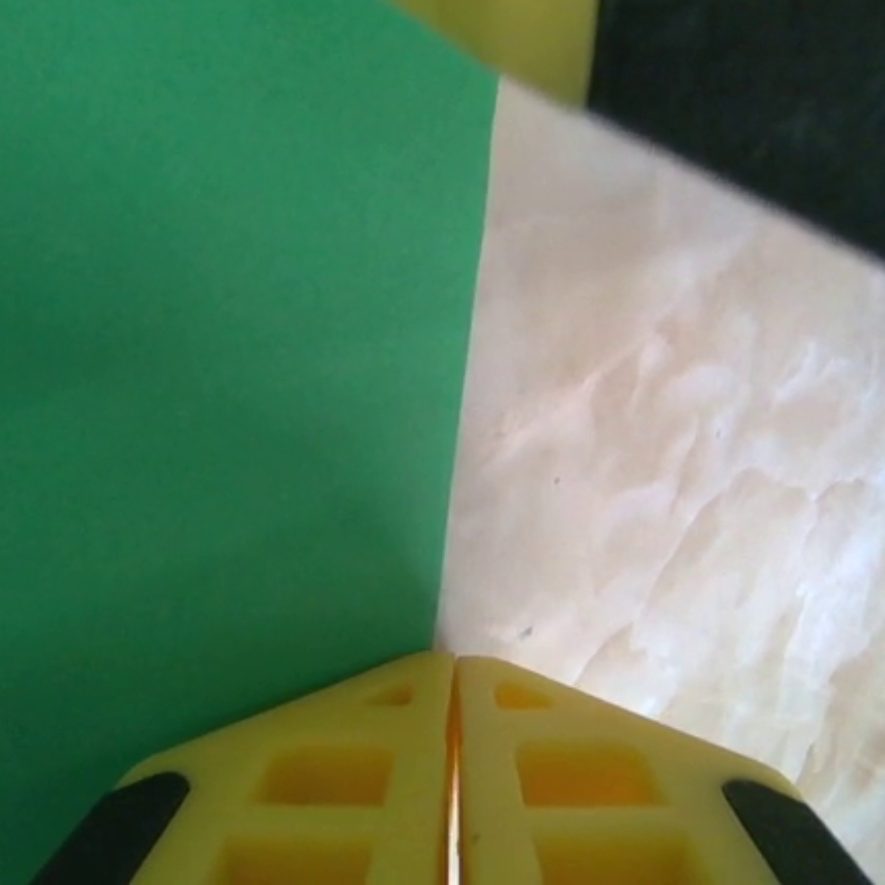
Operator: Tell me whether the hand should shift up or down, as the wrist camera sees it, to point at the green sheet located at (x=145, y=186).
Robot: Up.
Operator: From the jaws, how far left or right is the green sheet? No need to be exact.
Robot: Left 2 centimetres.
